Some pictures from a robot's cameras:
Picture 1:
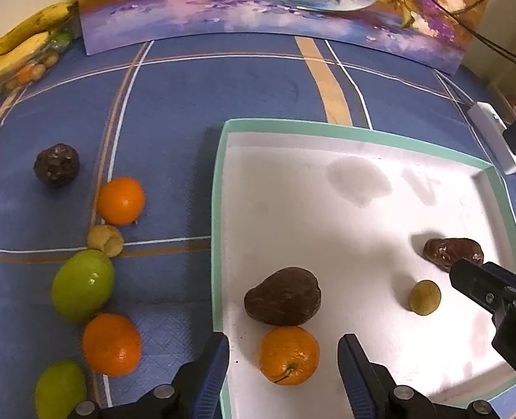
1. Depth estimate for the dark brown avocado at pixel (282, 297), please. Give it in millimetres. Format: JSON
{"value_mm": 146}
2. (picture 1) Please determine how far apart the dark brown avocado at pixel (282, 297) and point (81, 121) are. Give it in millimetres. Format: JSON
{"value_mm": 255}
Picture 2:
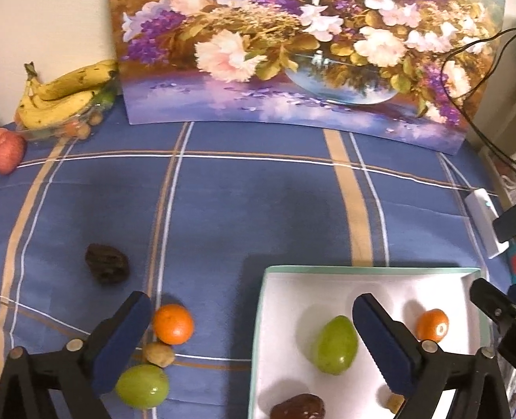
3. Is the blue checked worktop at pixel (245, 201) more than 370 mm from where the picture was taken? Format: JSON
{"value": false}
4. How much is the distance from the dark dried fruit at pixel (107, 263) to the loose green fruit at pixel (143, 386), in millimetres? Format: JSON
{"value_mm": 114}
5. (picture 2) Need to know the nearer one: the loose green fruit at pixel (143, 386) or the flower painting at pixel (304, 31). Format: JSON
{"value": "loose green fruit"}
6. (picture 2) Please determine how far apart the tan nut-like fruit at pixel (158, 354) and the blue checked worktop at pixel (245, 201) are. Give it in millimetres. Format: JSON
{"value_mm": 175}
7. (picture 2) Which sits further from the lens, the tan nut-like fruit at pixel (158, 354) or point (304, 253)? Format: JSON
{"value": "point (304, 253)"}
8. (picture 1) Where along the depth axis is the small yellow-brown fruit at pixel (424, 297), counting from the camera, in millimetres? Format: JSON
{"value_mm": 159}
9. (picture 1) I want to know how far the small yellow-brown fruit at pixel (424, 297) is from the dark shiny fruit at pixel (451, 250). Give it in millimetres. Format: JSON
{"value_mm": 51}
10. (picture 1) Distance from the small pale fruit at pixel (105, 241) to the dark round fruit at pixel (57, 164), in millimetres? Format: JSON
{"value_mm": 90}
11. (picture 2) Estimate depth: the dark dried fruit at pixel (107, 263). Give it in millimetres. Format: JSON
{"value_mm": 189}
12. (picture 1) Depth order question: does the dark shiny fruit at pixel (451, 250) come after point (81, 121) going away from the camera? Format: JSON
{"value": false}
